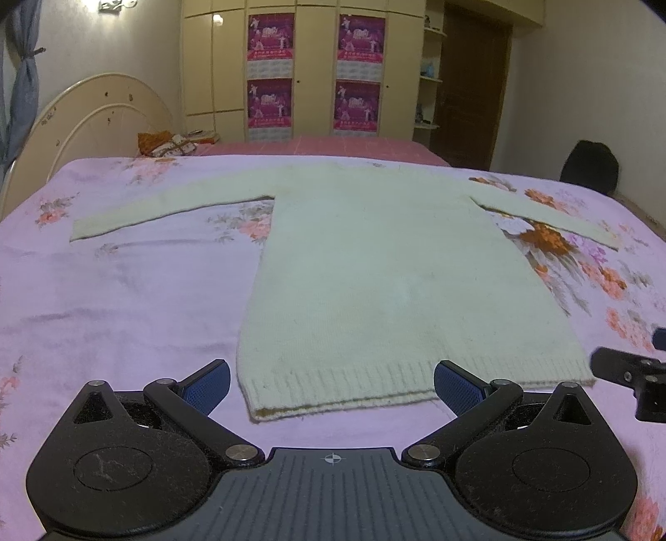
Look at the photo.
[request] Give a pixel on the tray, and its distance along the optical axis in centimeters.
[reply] No tray in view, so I can't say.
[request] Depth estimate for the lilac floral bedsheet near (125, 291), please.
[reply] Approximately 31.2 cm.
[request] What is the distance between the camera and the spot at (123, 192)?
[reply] 52.0 cm.
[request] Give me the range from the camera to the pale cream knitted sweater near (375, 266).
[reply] Looks like 36.7 cm.
